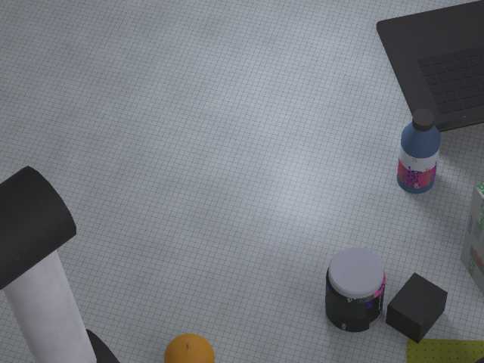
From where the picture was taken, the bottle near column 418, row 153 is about 5.7 ft away.
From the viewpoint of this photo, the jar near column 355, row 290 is 5.3 ft away.
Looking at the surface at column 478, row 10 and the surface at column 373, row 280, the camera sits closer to the surface at column 373, row 280.
